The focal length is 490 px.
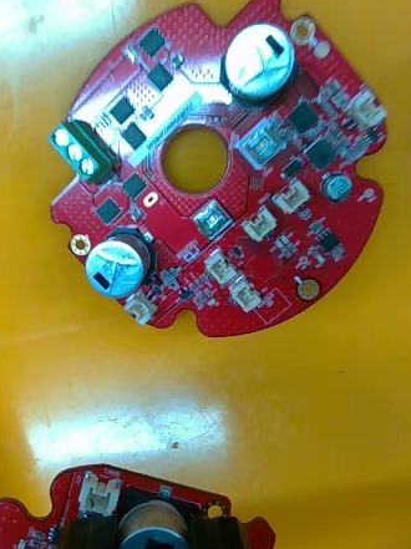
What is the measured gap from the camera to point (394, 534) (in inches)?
8.03

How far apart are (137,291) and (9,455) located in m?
0.092

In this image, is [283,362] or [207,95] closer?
[207,95]

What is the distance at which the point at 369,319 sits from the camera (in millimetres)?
168

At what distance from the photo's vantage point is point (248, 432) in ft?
0.597

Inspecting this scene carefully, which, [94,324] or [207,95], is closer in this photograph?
[207,95]

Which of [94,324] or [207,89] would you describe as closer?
[207,89]

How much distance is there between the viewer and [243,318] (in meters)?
0.150

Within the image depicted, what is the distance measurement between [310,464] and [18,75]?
16.8 cm

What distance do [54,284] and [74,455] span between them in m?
0.071

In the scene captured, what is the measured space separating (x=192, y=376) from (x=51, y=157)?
0.285 ft

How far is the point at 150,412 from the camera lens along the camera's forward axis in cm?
17.6

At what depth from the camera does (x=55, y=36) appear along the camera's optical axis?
5.27 inches

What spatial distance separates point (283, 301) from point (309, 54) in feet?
0.221

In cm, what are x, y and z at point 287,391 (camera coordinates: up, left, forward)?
(-4.2, -2.9, 17.6)

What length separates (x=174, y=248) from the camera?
0.146 metres

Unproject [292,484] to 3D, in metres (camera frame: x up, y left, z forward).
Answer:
(-0.083, -0.034, 0.192)

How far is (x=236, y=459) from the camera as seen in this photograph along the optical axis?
186 millimetres

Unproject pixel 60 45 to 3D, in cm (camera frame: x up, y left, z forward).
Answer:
(6.3, 4.0, 13.5)

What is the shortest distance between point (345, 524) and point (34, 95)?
7.78 inches

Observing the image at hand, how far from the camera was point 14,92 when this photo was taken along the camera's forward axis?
13.8cm
